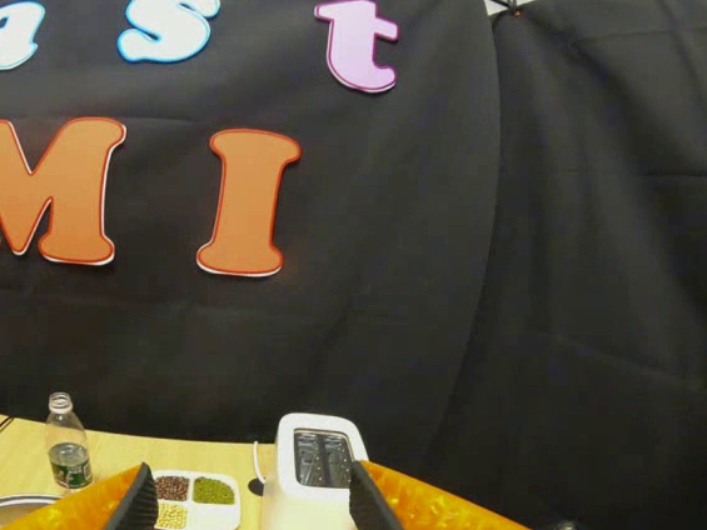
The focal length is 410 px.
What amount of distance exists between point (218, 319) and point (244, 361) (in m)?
0.123

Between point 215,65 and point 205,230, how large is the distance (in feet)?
1.247

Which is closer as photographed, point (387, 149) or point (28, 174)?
point (28, 174)

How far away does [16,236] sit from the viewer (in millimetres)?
601

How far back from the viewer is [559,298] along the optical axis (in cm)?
85.4

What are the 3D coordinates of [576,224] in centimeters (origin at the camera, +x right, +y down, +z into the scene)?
(50.7, -11.9, 82.7)

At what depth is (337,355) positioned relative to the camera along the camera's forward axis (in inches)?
35.38

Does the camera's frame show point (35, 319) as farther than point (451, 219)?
No

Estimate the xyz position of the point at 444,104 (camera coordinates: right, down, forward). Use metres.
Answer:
(0.233, -0.422, 0.884)

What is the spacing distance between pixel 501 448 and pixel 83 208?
1126mm

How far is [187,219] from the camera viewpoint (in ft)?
2.380

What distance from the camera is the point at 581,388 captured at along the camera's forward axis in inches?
29.94

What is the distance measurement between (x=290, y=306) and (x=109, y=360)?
40.3 cm

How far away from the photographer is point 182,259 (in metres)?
0.735

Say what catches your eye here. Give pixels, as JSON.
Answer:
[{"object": "white toaster", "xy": [310, 483]}]

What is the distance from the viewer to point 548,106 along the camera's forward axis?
864mm

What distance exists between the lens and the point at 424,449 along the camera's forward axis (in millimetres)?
1079
